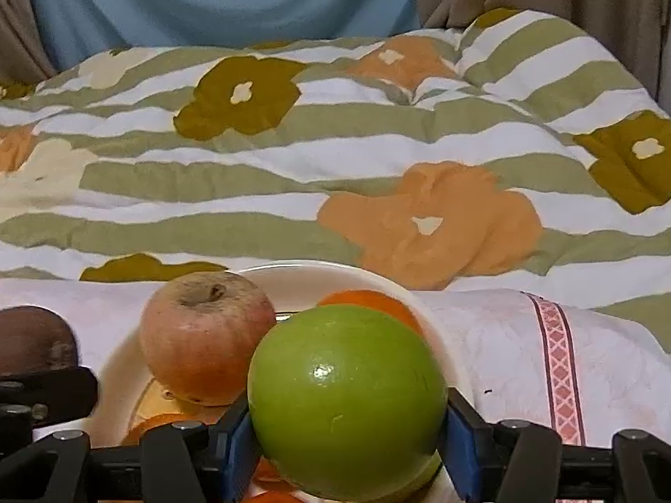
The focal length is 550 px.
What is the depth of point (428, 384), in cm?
11.6
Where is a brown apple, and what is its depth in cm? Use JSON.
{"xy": [202, 326], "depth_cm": 24.6}
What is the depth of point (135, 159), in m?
0.85
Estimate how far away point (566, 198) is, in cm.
65.2
